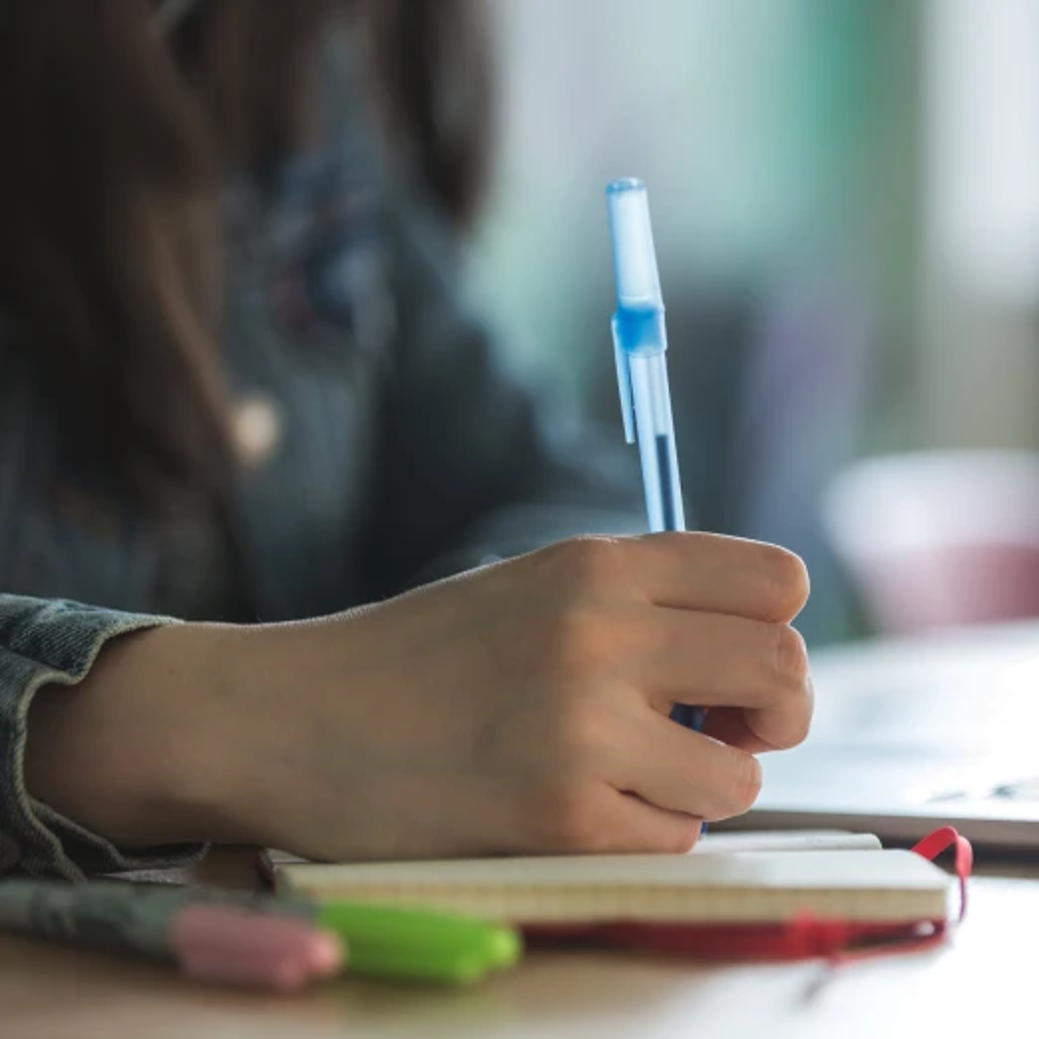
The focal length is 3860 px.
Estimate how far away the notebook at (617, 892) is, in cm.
90.1
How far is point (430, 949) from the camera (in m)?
0.87
